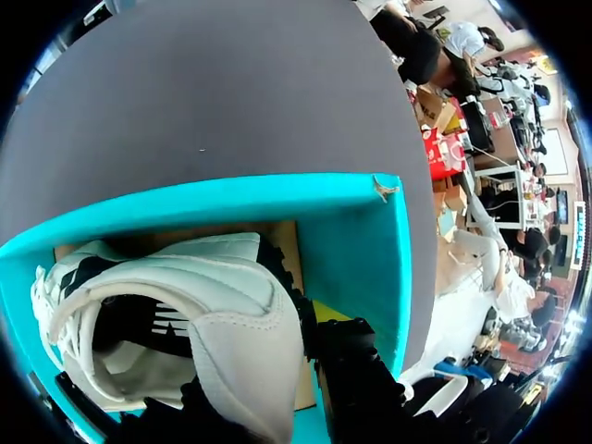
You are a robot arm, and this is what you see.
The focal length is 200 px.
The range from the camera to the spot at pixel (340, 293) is twelve centimetres.
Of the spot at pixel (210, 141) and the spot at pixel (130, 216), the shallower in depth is the spot at pixel (130, 216).
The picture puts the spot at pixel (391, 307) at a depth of seven centimetres.
